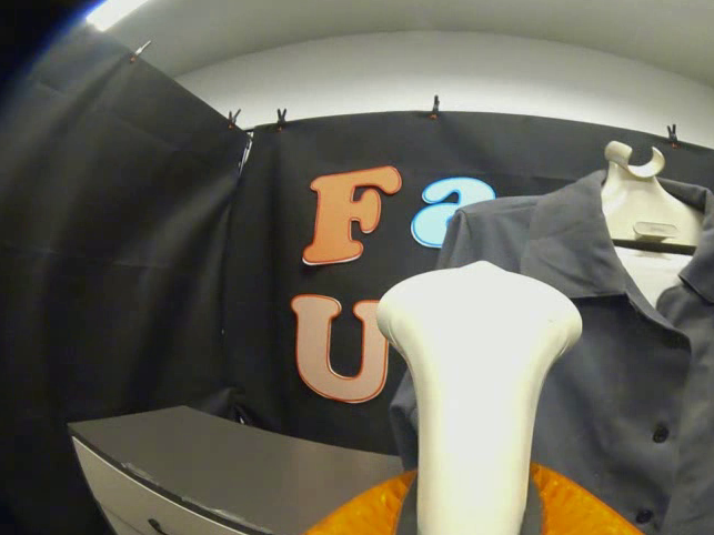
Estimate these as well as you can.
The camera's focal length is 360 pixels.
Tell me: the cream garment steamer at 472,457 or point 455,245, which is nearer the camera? The cream garment steamer at 472,457.
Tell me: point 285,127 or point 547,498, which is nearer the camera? Point 547,498.
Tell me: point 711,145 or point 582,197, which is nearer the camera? Point 582,197.
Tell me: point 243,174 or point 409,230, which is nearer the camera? Point 409,230.
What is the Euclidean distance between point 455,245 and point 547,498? 266 millimetres.
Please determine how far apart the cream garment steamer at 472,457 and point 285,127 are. 1506 millimetres.
